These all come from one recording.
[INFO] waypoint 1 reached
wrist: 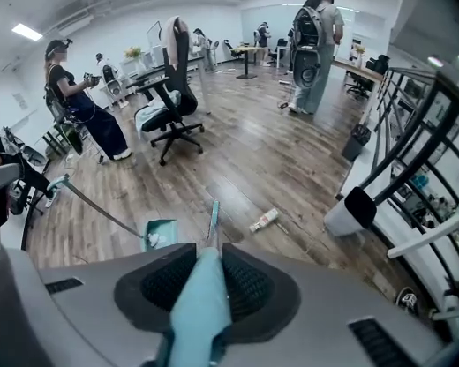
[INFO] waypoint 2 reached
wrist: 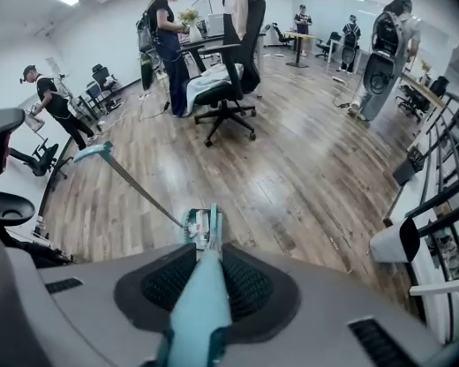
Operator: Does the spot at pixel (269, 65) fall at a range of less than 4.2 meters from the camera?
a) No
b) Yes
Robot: b) Yes
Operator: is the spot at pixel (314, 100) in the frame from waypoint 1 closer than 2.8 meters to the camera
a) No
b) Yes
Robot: b) Yes
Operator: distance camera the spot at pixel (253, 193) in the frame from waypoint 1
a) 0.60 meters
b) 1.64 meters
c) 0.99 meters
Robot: c) 0.99 meters
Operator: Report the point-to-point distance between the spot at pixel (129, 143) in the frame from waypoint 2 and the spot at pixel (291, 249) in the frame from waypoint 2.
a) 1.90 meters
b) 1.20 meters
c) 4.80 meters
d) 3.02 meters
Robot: a) 1.90 meters
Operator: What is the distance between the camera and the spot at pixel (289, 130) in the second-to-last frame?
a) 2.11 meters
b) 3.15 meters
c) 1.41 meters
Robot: c) 1.41 meters
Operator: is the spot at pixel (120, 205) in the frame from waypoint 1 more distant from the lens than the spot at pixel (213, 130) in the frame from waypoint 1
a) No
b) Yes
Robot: a) No
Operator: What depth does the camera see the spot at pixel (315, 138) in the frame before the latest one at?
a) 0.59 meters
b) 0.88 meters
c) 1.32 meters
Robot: c) 1.32 meters
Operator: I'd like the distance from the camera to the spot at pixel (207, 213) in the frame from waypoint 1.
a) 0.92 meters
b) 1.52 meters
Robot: a) 0.92 meters
